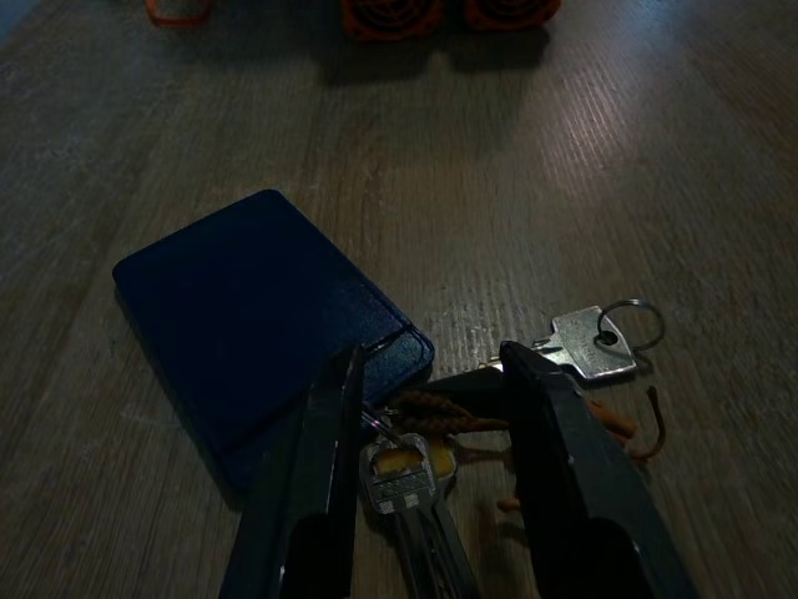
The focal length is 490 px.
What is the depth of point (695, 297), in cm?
17.1
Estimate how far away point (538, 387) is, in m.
0.084
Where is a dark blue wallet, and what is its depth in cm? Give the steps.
Location: (245, 300)
Endpoints: (167, 386), (353, 264)
Span in pixels = √((353 - 167)² + (386 - 264)²) = 222 px
Physical span ≈ 7.6 cm
Depth = focal length · physical span / span in pixels = 490 · 7.6 / 222 = 16.8 cm
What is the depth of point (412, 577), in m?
0.121
